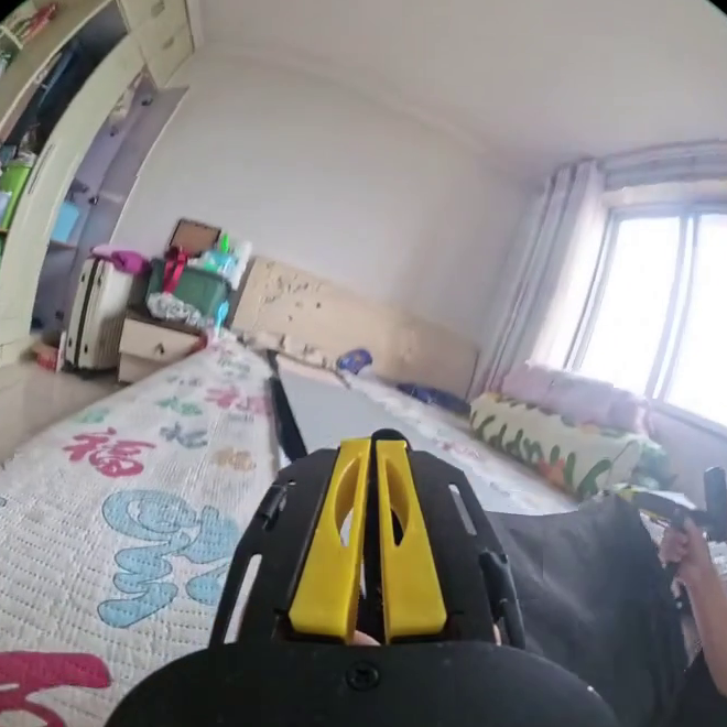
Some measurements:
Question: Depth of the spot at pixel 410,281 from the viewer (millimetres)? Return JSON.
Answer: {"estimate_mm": 3151}

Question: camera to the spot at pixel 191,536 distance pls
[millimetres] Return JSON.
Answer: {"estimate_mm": 288}

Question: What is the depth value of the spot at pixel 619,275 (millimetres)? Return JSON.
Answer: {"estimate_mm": 2351}

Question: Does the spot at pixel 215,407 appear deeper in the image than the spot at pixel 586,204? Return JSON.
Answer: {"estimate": false}

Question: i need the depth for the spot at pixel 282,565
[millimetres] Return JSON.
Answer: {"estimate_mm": 63}

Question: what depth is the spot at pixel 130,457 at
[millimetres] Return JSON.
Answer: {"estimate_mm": 392}

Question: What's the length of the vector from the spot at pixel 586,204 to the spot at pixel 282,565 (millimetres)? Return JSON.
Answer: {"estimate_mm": 3569}

